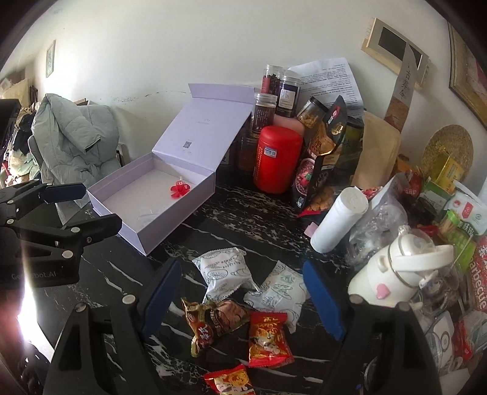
Input: Scanning upward from the bottom edge of the image, which of the dark brown wrapper at (213, 319) or the white paper roll at (338, 219) do you hit first?
Output: The dark brown wrapper
Input: For an arm entering from the left edge of the camera's view, which of the cream jug at (393, 273) or the dark brown wrapper at (213, 319) is first in line?
Output: The dark brown wrapper
Input: In a Cartesian frame with y pointing up over the image, would subtracting the y of the cream jug at (393, 273) from the y of the red canister at (278, 158) give a negative or positive number?
Output: Positive
Input: In a depth map where nearer surfaces are rendered brighter, which of the cream jug at (393, 273) or the white paper roll at (338, 219) would appear brighter?
Output: The cream jug
Input: If a zoomed-in crop is centered on the dark brown wrapper at (213, 319) and I want it on the white paper roll at (338, 219) instead, which way do I slide the crop, right or left?
Output: Right
Input: A helper must lay a rope straight from the camera to one object. Which requires the shortest rope, the white paper roll at (338, 219) or the dark brown wrapper at (213, 319)?
Output: The dark brown wrapper
